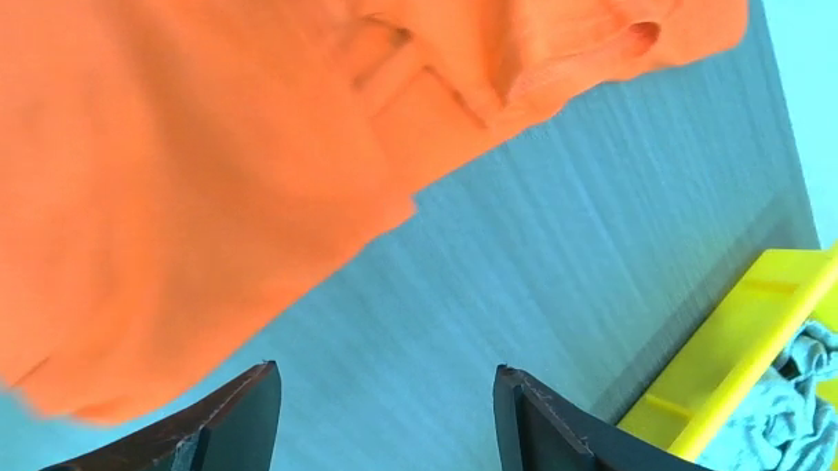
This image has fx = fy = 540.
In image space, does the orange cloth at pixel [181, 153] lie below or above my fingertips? above
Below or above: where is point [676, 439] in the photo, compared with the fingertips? below
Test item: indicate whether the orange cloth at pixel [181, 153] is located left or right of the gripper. left
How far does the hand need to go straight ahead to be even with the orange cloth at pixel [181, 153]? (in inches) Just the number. 3.7
